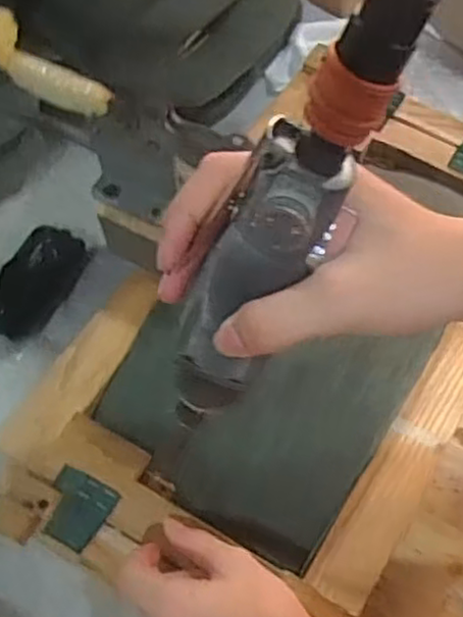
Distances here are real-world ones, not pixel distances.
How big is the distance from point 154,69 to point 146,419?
1.107 feet

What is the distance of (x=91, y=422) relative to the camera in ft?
1.754

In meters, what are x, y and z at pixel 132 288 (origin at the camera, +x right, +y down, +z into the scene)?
(-0.081, -0.016, 0.595)

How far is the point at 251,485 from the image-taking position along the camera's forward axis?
0.504 m

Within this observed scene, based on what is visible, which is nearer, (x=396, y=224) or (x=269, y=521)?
(x=396, y=224)

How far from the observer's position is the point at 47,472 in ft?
1.689

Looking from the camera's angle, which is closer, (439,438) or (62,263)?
(439,438)

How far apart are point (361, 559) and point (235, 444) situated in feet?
0.394

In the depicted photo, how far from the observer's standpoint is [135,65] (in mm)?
685

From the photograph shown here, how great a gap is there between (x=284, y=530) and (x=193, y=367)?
0.191 metres

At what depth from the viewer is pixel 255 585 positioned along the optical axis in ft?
1.414

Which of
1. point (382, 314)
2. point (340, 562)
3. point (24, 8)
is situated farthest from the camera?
point (24, 8)

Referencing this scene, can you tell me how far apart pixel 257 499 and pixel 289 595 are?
0.267 ft

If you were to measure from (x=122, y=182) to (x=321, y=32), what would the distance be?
1.120 ft

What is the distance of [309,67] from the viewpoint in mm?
698

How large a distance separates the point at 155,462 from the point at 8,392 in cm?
16.7

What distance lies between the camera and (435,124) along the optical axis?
0.679 m

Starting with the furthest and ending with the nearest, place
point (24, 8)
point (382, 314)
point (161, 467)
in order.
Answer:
point (24, 8)
point (161, 467)
point (382, 314)

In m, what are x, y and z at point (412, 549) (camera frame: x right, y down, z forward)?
(0.139, 0.185, 0.531)

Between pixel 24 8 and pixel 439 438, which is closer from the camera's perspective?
pixel 439 438

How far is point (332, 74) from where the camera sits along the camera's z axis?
25.0 cm

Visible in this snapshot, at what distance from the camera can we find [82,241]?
0.665m

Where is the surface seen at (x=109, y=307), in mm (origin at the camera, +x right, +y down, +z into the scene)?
(-98, 0, 587)
